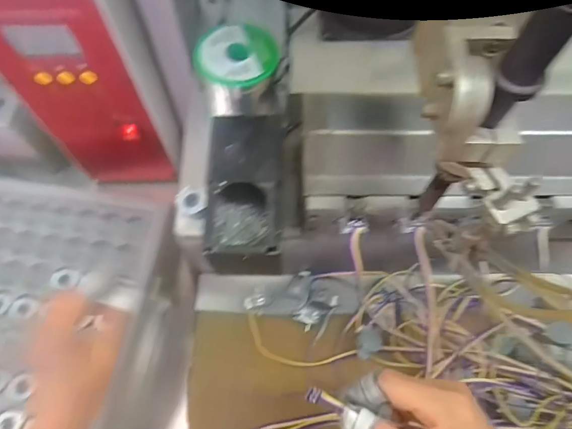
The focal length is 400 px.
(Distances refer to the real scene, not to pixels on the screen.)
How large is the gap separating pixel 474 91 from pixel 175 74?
12.95 inches

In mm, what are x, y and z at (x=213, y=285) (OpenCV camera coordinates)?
(-74, 73, 414)

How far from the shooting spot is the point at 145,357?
45.7cm

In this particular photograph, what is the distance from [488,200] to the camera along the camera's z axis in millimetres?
190

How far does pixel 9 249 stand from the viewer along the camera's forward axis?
0.46 m

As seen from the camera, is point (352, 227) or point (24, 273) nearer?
point (352, 227)

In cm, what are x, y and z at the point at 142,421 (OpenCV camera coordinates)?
(-15.9, 22.9, 44.6)

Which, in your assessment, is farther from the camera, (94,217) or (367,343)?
(94,217)

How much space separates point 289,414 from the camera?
38.6cm

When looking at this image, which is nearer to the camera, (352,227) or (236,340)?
(352,227)

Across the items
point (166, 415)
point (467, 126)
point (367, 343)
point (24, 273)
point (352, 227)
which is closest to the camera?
point (467, 126)

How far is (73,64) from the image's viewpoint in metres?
0.36

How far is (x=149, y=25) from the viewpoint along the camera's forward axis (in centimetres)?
36.7

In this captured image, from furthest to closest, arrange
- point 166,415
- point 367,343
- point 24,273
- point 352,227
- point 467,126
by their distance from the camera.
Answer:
point 166,415, point 24,273, point 367,343, point 352,227, point 467,126

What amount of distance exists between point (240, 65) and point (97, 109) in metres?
0.18

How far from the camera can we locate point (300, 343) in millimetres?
410

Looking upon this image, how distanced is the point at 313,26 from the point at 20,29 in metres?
0.23

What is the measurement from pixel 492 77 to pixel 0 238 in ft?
1.71

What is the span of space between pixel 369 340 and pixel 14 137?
18.55 inches

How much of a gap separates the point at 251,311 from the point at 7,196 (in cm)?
34.3

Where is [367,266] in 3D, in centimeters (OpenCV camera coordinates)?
(9.0, 5.7, 44.7)

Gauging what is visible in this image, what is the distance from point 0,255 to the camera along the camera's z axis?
1.502ft

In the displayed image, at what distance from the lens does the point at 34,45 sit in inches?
13.29
